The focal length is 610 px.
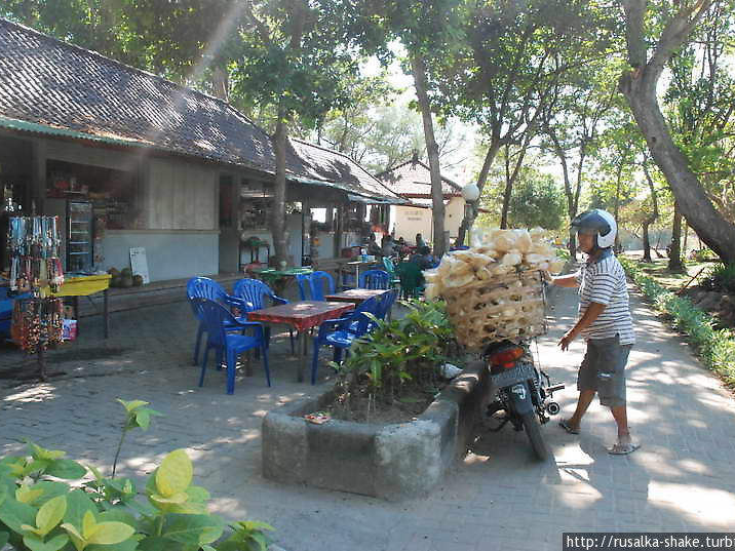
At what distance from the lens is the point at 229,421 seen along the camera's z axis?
529cm

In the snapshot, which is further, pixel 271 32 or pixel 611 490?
pixel 271 32

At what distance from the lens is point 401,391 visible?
4840 mm

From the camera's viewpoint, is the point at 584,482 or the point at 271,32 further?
the point at 271,32

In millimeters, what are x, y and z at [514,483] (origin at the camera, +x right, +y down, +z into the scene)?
(989, 1399, 4082)

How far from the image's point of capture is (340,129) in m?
43.0

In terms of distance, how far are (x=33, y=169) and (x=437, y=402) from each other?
29.1 ft

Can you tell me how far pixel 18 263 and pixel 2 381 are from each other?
124 centimetres

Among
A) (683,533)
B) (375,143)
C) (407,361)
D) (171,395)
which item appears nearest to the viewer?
(683,533)

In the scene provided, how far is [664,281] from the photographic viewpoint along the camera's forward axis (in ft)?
67.5

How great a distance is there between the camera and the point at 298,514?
3.59 meters

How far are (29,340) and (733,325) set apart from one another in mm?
10588

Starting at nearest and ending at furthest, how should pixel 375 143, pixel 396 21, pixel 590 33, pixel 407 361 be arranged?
pixel 407 361
pixel 396 21
pixel 590 33
pixel 375 143

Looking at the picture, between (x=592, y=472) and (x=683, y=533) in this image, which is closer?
(x=683, y=533)

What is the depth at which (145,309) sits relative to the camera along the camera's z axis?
1122 cm

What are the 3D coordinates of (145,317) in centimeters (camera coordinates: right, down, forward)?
(-382, 72, 1046)

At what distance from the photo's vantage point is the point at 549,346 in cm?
897

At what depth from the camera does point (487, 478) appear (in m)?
4.18

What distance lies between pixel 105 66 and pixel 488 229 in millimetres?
11360

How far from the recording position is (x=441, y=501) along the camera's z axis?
379 cm

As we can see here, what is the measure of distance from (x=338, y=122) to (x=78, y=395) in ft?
127

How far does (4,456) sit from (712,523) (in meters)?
4.68

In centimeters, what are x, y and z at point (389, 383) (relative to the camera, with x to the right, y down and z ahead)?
(17, 84, 472)
